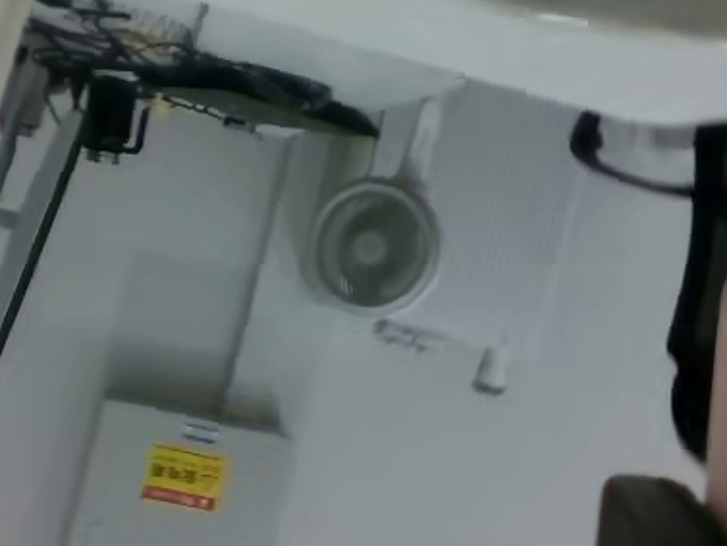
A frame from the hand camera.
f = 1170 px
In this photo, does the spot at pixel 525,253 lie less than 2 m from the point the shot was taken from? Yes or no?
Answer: No
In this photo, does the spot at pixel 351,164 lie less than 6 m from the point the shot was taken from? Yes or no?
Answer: Yes
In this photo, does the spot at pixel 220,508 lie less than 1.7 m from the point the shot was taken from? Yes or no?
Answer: No
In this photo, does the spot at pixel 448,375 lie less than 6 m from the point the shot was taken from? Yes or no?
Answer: Yes
